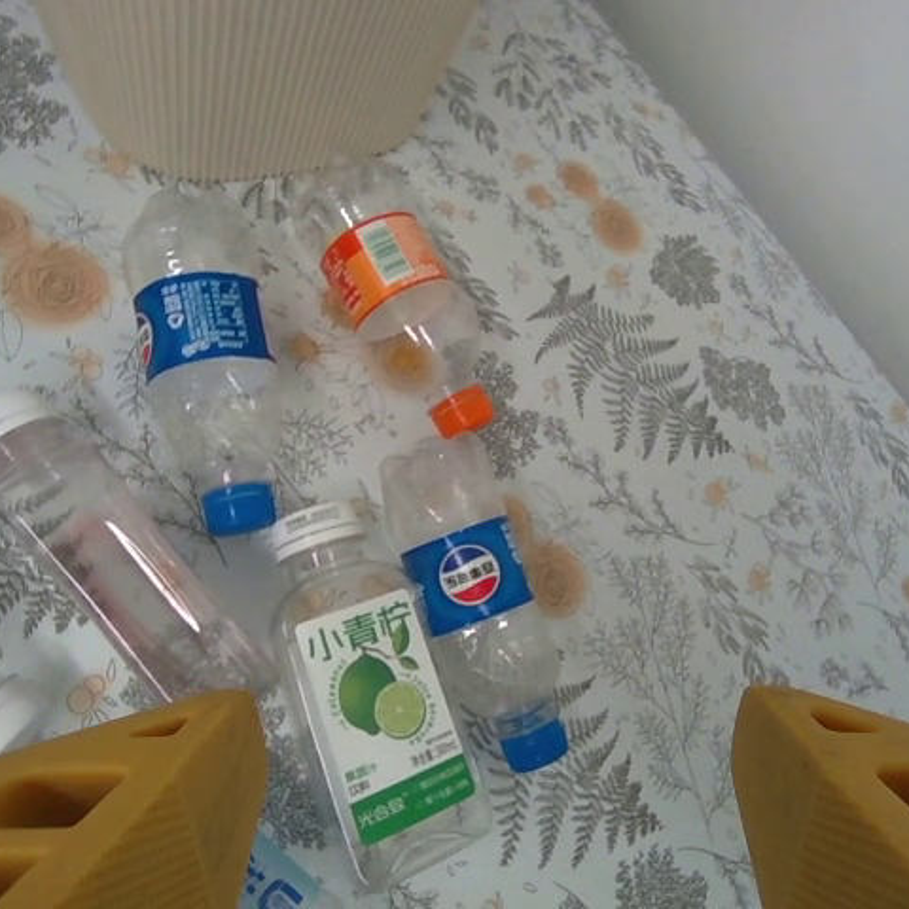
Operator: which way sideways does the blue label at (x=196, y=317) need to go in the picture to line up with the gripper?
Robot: right
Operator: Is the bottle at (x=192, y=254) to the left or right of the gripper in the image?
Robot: left
